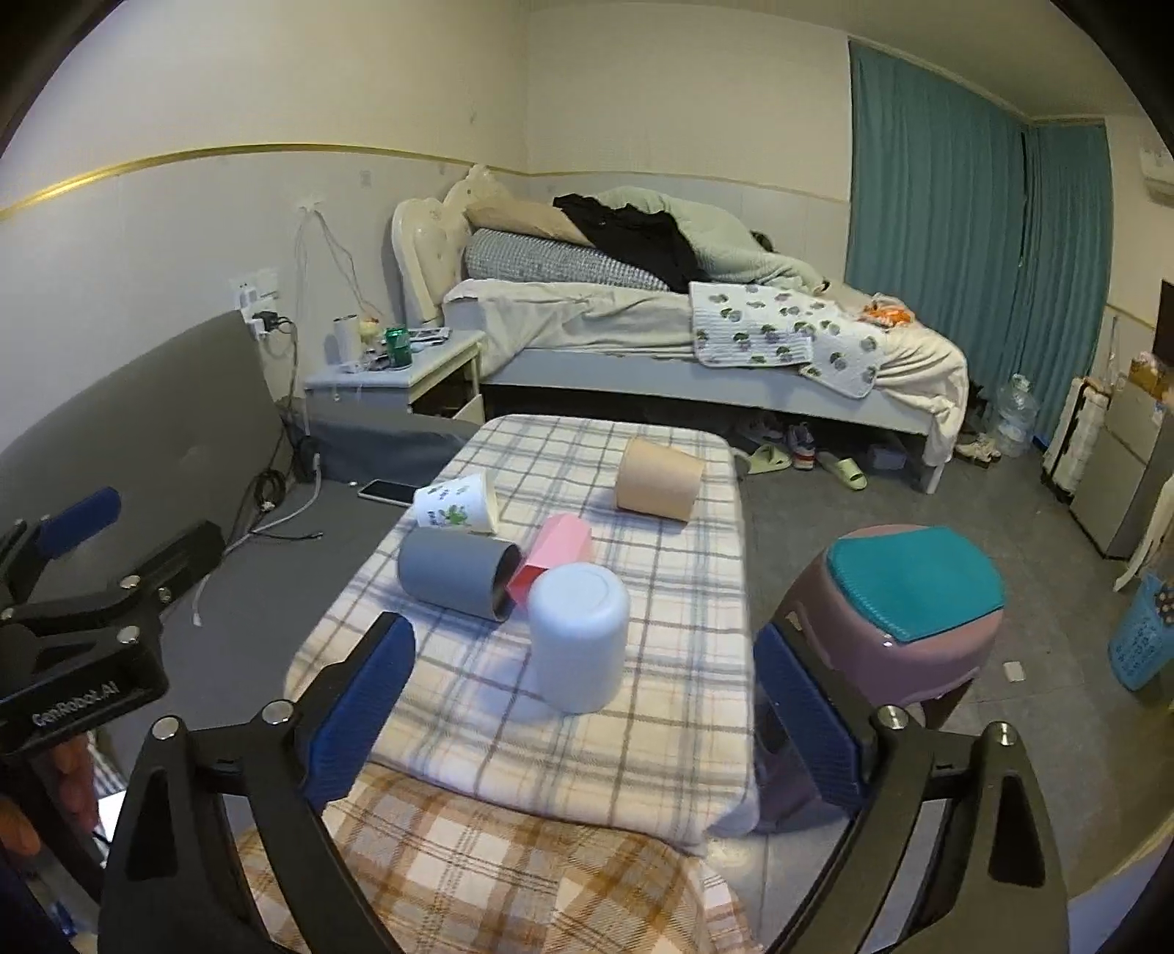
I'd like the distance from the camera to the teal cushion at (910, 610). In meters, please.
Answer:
approximately 0.44m
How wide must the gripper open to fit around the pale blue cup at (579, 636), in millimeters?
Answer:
approximately 62mm
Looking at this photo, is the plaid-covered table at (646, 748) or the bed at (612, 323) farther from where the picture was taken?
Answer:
the bed
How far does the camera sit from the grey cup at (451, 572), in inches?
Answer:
approximately 14in
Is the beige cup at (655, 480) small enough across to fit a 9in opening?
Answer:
yep
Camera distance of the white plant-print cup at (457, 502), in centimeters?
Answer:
approximately 46cm
